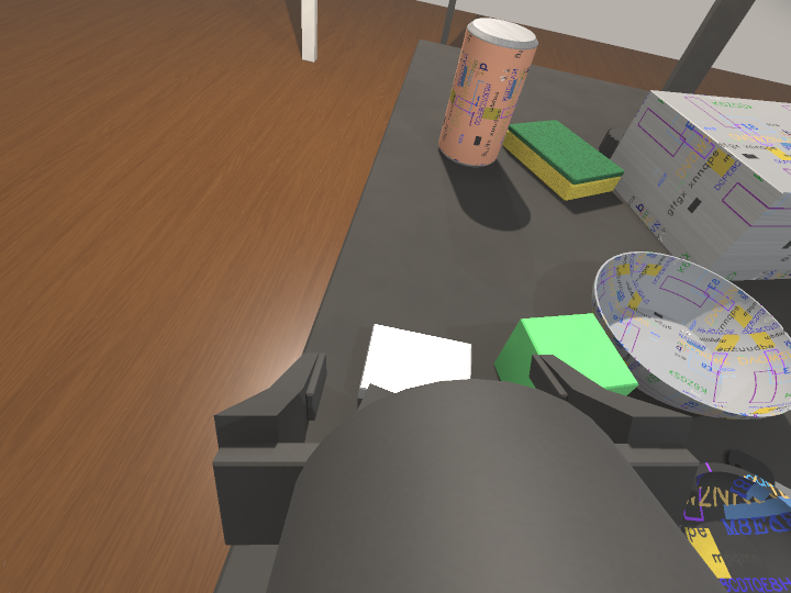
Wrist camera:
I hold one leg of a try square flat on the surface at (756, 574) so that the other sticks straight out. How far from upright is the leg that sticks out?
0°
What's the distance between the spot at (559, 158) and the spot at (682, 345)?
222 mm
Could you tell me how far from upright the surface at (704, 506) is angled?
63°
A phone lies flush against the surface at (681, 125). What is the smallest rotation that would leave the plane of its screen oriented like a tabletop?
90°
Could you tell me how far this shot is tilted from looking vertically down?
43°
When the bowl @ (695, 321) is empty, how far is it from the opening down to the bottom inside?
37 mm
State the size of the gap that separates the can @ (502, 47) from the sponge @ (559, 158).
20 mm
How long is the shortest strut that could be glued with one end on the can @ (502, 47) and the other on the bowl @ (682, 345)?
181 mm
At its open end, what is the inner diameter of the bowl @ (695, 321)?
133 mm
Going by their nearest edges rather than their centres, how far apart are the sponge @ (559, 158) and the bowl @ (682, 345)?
121 mm
